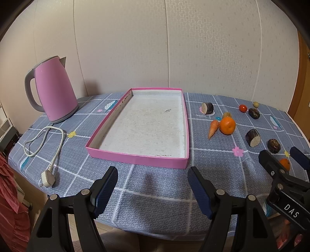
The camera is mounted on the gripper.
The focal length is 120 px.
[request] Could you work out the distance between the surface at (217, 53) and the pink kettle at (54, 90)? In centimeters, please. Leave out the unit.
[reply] 58.1
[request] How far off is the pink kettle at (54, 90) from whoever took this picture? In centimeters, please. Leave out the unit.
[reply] 27.4
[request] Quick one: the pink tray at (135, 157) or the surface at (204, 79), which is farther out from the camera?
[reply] surface at (204, 79)
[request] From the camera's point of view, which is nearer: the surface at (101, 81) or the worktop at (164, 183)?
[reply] worktop at (164, 183)
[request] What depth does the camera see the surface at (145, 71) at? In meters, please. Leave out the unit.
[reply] 0.409
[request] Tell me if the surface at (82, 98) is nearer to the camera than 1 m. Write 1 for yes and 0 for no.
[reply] 1
